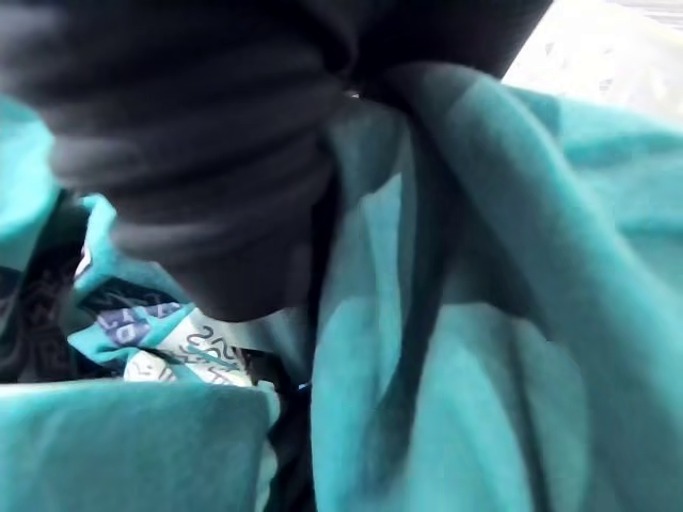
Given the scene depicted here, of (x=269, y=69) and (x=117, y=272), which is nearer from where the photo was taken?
(x=269, y=69)

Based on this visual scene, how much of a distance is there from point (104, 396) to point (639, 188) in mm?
102

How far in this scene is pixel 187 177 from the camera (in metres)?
0.049

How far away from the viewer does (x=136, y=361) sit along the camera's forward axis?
0.097 m

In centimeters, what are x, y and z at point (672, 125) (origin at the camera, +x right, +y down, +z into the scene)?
(7.0, -2.9, 6.5)

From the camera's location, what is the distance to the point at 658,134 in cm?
6.5

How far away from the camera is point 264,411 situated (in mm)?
60

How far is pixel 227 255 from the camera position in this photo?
2.23 inches

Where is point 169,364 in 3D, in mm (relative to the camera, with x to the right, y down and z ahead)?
(-49, 29, 98)

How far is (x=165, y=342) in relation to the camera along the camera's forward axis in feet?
0.325

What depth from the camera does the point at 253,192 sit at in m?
0.052

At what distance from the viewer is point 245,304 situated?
65 millimetres

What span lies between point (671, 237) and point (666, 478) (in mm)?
39

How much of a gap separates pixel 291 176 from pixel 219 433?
45mm

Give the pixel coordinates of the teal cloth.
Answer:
(480, 321)

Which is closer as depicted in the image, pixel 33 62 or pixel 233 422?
pixel 33 62

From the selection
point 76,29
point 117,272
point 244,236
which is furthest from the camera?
point 117,272
